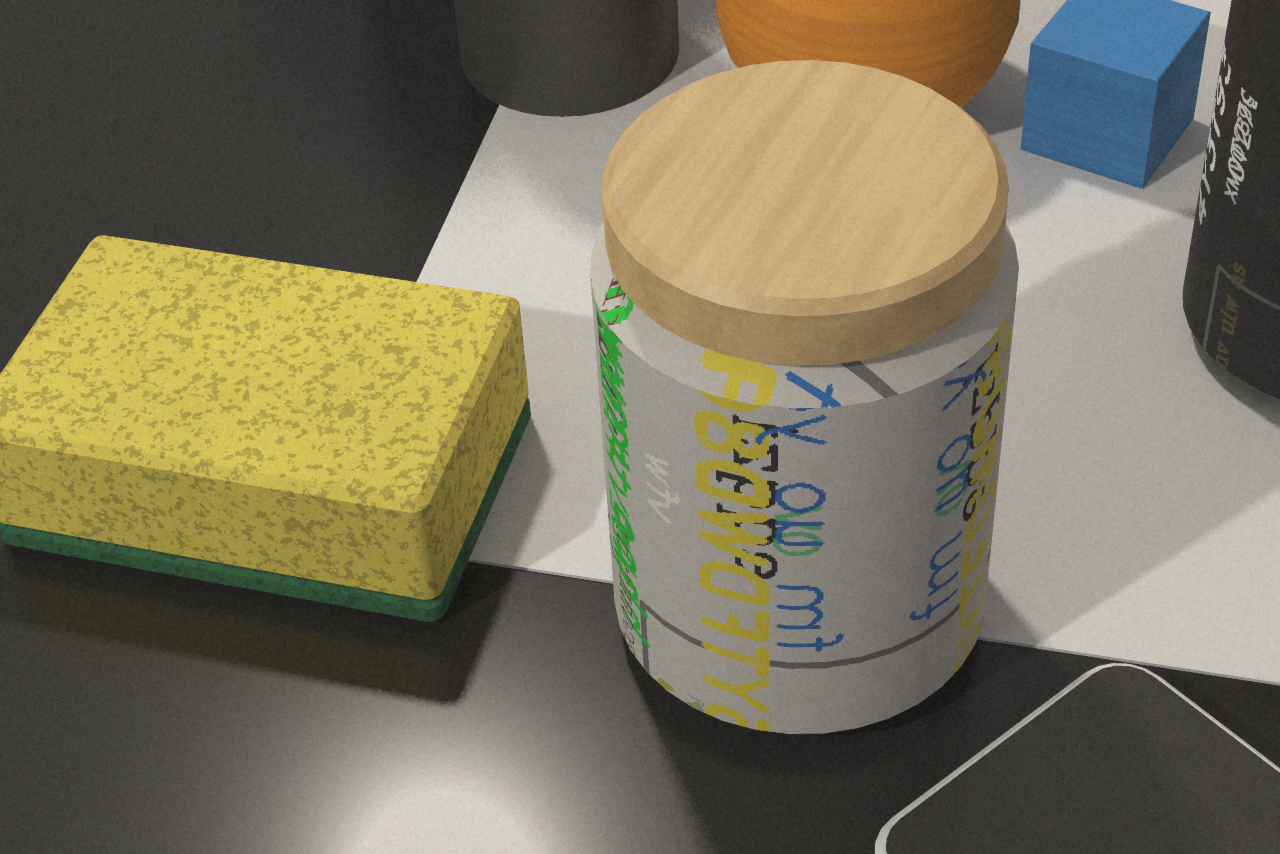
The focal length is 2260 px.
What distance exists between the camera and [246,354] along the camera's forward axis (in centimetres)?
48.1

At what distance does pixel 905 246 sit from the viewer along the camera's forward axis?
37.7cm

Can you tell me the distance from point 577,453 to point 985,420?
0.13m

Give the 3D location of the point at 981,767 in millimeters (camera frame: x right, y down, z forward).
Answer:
(65, 65, 432)

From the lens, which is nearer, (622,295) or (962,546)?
(622,295)

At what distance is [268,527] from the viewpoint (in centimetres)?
46.4

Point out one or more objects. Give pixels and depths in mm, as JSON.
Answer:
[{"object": "cube", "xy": [1114, 85], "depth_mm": 550}, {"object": "jar", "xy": [803, 389], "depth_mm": 379}]

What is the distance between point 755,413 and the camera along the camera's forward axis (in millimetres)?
382

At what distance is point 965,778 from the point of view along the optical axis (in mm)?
430

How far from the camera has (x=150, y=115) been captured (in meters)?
0.61

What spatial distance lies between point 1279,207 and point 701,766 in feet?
0.55

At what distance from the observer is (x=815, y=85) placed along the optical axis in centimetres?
41.0

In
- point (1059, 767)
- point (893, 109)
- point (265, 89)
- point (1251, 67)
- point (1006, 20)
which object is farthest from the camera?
point (265, 89)

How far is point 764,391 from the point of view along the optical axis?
0.38m

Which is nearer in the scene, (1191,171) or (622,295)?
(622,295)

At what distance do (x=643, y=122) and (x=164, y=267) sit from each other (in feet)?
0.48

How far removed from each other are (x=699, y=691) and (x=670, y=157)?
4.29 inches

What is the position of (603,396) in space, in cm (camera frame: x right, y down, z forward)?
(-0.7, -0.6, 41.6)
